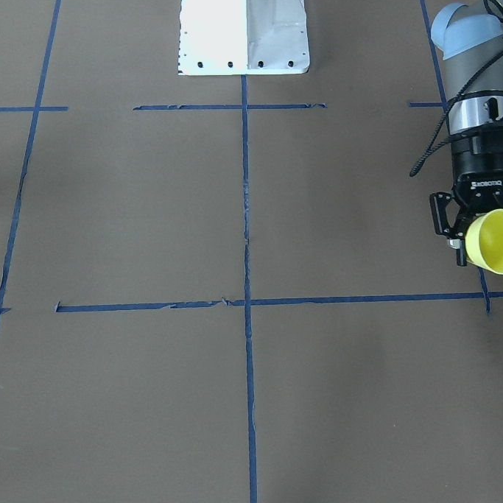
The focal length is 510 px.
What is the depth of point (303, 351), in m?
0.807
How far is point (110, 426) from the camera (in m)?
0.751
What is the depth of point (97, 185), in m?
0.912
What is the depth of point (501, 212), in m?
0.669
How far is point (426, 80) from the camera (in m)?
1.049
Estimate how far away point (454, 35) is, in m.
0.670
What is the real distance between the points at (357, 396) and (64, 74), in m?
0.827
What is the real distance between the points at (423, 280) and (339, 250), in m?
0.150
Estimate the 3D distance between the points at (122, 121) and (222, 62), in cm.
23.3
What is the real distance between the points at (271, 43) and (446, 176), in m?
0.447
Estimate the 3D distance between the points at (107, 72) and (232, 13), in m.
0.276
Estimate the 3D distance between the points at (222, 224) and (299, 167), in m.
0.183
